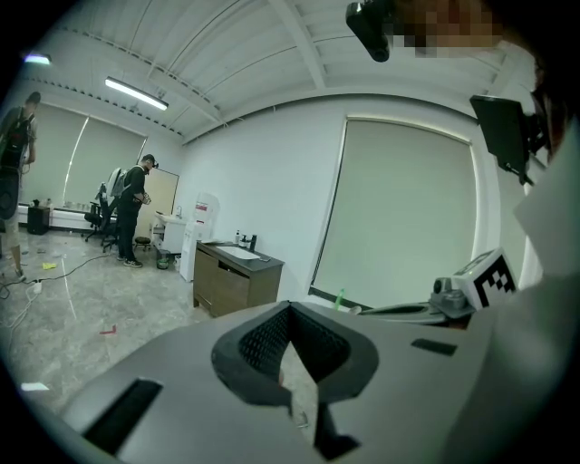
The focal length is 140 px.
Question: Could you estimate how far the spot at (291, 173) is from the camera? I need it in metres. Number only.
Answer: 1.308

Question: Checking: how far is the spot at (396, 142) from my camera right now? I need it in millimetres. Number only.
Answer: 953

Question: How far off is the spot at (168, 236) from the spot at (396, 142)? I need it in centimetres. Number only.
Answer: 321.9

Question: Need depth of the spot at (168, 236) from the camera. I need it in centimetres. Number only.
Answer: 179.0

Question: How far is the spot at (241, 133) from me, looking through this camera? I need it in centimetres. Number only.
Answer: 171.8

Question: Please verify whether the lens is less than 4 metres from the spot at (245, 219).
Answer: Yes

